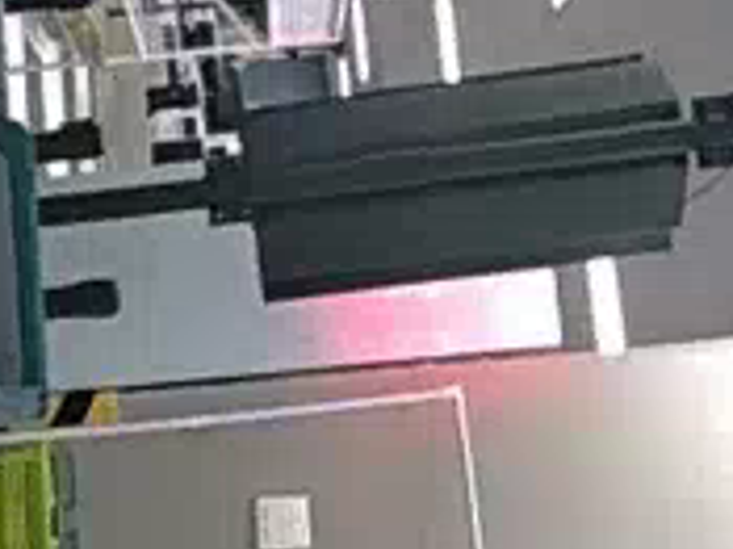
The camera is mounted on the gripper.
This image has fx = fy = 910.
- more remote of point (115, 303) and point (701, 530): point (701, 530)
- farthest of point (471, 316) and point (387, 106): point (471, 316)
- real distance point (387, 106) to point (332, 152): 0.16 meters
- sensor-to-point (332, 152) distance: 1.51 meters
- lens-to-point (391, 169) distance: 1.50 meters
